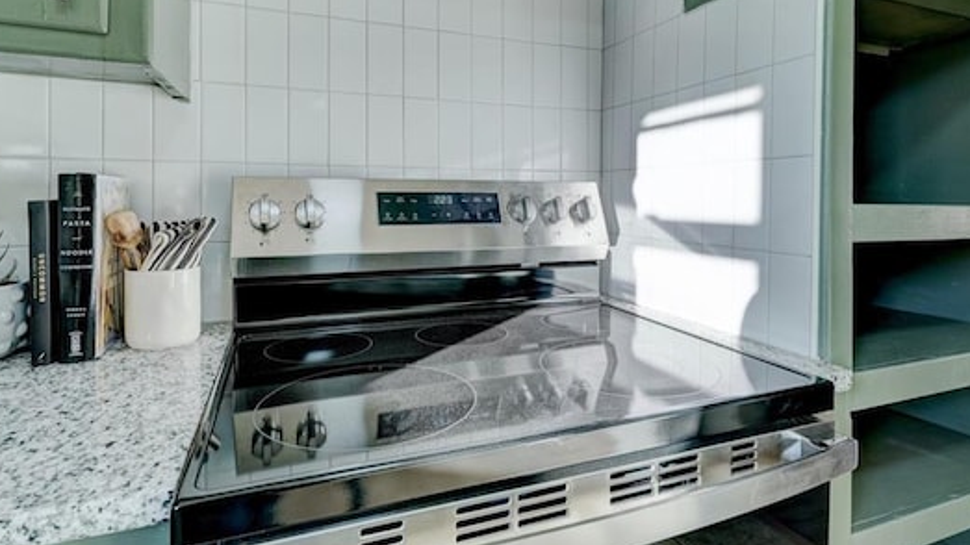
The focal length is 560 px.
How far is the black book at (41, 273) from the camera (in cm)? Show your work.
Opposite edges: (41, 200), (41, 365)
Real size ≈ 26.6 cm
Size in pixels = 365 - 200 = 165 px
Depth = focal length · real size / size in pixels = 560 · 26.6 / 165 = 90.3 cm
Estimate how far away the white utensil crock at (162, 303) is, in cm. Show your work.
Opposite edges: (161, 270), (161, 350)
Real size ≈ 13.9 cm
Size in pixels = 350 - 270 = 80 px
Depth = focal length · real size / size in pixels = 560 · 13.9 / 80 = 97.3 cm
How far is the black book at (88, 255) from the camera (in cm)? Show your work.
Opposite edges: (93, 173), (90, 359)
Real size ≈ 30.4 cm
Size in pixels = √((93 - 90)² + (359 - 173)²) = 186 px
Depth = focal length · real size / size in pixels = 560 · 30.4 / 186 = 91.5 cm
